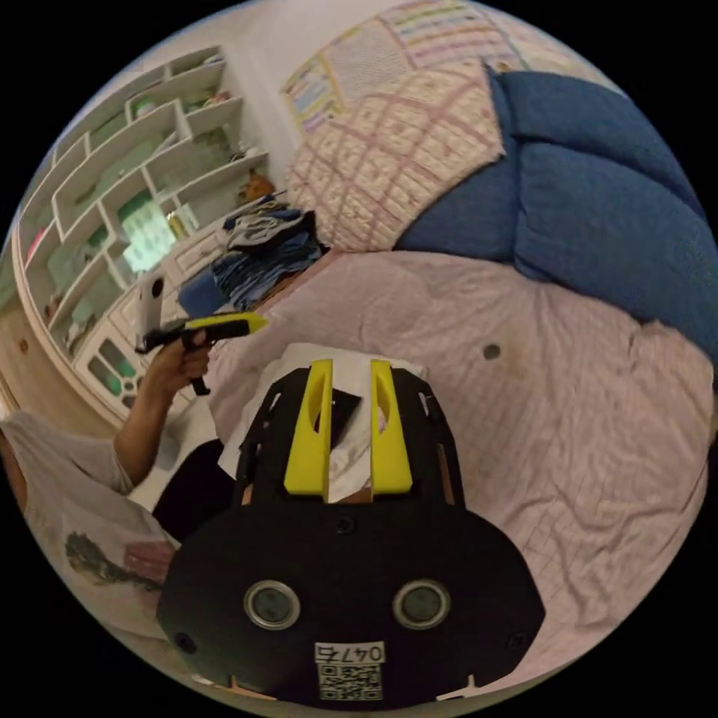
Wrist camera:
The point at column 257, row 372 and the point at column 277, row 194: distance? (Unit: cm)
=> 177.9 cm
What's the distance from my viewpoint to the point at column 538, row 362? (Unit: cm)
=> 31.4 cm
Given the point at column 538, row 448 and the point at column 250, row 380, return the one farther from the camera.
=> The point at column 250, row 380
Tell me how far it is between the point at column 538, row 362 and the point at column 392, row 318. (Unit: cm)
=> 34.6 cm
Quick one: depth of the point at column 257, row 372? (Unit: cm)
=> 56.1 cm
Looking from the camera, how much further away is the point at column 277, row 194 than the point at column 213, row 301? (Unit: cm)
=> 28.8 cm
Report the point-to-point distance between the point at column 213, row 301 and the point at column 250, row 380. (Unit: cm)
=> 95.1 cm
